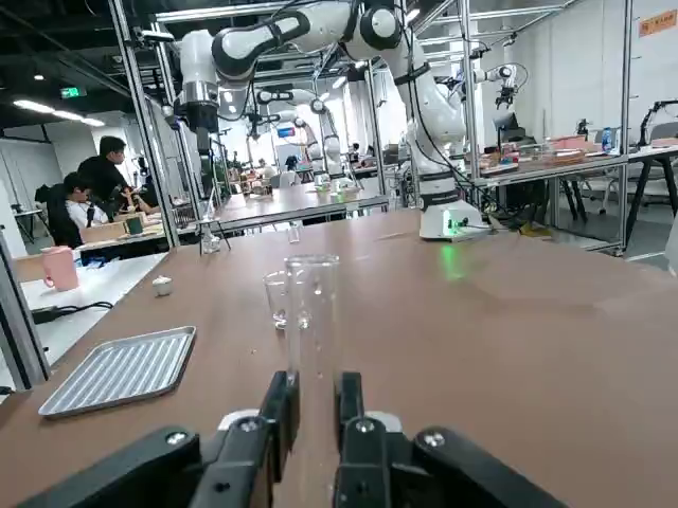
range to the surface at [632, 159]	115.4 inches.
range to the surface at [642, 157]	116.3 inches.
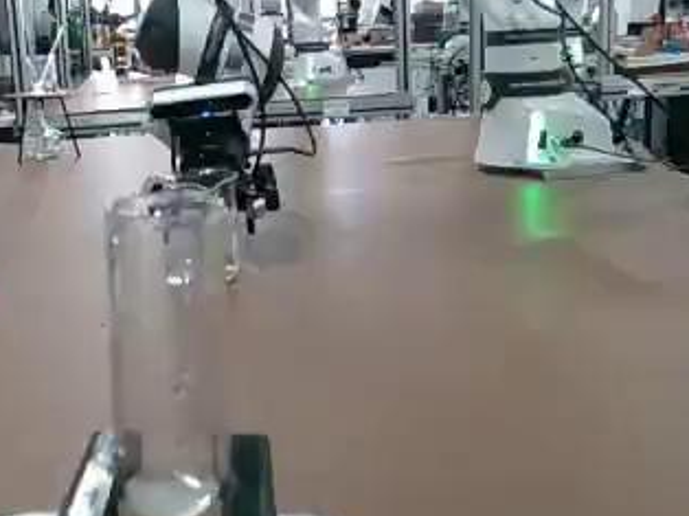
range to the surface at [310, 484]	18.2 inches.
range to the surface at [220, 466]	5.6 inches.
